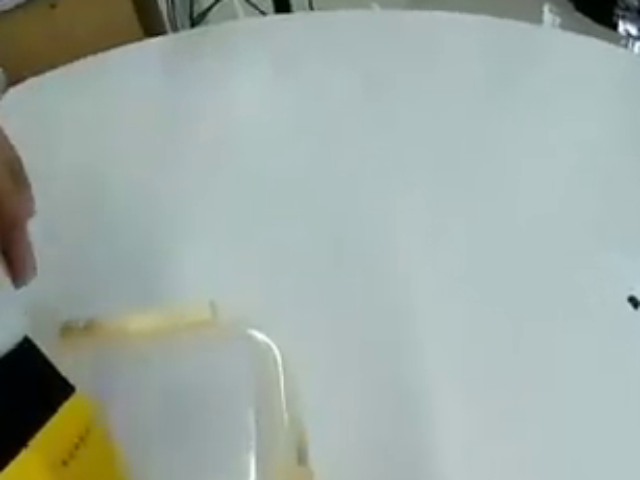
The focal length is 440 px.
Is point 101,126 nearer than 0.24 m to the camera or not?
No
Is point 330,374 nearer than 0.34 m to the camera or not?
Yes
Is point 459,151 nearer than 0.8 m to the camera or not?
Yes
